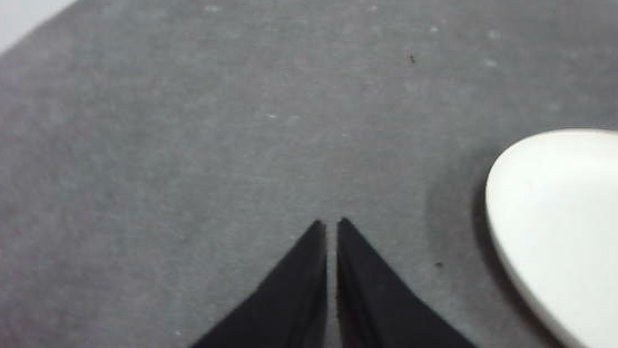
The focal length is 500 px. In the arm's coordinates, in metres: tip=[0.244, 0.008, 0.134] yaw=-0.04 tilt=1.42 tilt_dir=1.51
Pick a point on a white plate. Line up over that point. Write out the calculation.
White plate: at (597, 235)
Going straight down, the gripper lands: below the picture
Error right in the picture ≈ 0.169 m
Error up in the picture ≈ 0.135 m
Picture right, in the arm's axes = (cos(yaw), sin(yaw)) = (cos(-0.04), sin(-0.04)) = (0.999, -0.040)
Picture up, in the arm's axes = (-sin(yaw), cos(yaw)) = (0.040, 0.999)
Move = error right × picture right + error up × picture up = 0.169 × (0.999, -0.040) + 0.135 × (0.040, 0.999) = (0.174, 0.128) m
Goal = tip + move = (0.244, 0.008) + (0.174, 0.128) = (0.418, 0.136) m
Length of the move = √(0.174² + 0.128²) = 0.216 m
Lined up to begin with (within 0.02 m)? 0.216 ≥ 0.02, so no
